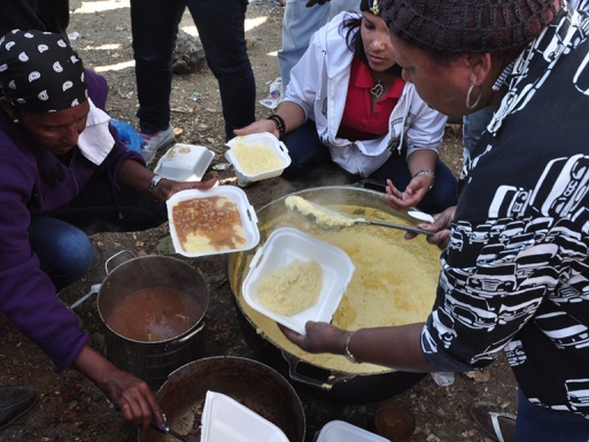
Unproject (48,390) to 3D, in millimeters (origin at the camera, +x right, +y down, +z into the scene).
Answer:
(-1221, 845, 2617)

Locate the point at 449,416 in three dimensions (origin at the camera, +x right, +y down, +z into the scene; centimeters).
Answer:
(81, 102, 270)

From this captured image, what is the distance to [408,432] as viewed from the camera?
8.34 feet

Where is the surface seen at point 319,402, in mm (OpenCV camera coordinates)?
(132, 940, 2695)

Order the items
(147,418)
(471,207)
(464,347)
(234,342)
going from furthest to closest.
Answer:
(234,342)
(147,418)
(464,347)
(471,207)

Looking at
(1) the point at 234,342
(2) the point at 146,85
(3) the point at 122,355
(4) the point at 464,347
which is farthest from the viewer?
(2) the point at 146,85

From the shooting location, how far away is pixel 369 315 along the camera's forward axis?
8.99 feet

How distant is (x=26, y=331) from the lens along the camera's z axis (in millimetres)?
2016

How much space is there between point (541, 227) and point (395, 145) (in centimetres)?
218

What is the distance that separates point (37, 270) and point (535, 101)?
1916 millimetres

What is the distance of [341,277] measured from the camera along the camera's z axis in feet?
8.72

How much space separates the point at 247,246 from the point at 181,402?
762 millimetres

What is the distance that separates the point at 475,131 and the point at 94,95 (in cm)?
226

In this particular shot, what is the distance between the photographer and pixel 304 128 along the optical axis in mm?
3292

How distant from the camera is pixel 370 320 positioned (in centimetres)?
271

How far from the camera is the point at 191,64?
511cm

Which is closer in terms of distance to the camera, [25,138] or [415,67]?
[415,67]

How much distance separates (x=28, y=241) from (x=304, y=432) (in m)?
1.37

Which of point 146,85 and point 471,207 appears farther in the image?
point 146,85

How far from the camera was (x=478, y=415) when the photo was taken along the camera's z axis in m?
2.67

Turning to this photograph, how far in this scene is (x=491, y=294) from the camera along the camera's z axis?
3.77 feet

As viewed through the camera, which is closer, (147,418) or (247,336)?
(147,418)

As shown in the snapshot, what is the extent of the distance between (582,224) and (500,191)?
166 mm
